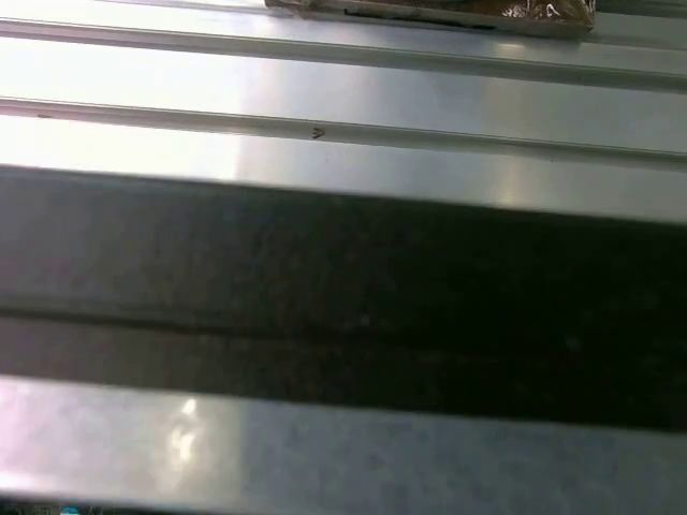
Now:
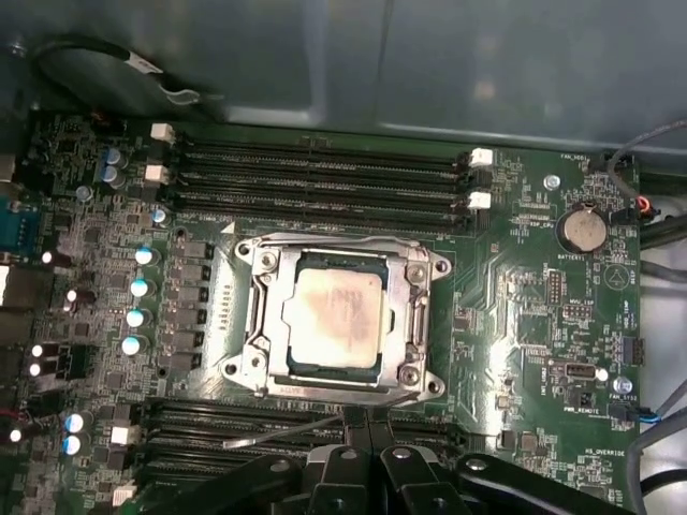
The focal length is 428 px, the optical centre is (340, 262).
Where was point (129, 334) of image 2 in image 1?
out of view
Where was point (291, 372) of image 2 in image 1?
out of view
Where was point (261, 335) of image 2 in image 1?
out of view
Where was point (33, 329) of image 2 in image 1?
out of view
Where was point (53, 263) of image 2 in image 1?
out of view
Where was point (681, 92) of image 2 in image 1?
out of view
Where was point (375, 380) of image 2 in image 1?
out of view
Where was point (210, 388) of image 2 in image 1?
out of view
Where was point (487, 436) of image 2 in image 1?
out of view
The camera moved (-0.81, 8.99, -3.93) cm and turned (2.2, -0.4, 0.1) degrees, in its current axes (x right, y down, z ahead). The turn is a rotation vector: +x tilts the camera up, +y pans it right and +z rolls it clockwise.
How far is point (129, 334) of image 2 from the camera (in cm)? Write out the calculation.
In image 1: out of view, so can't triangulate
Estimated depth ≈ 19.8 cm
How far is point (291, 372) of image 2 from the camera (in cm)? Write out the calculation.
In image 1: out of view, so can't triangulate
Estimated depth ≈ 19.2 cm
